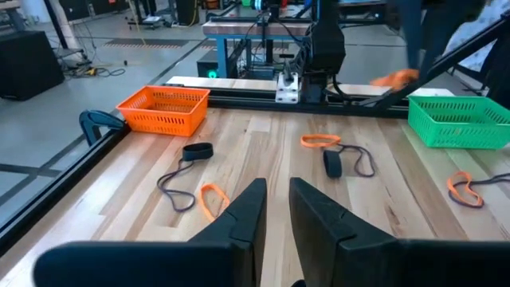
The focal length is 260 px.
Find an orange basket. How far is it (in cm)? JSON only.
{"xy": [170, 103], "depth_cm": 57.5}
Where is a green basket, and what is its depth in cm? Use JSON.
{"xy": [459, 128], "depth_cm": 42.7}
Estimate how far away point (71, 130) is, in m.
2.236
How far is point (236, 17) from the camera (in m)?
1.605
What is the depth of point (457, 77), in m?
2.996
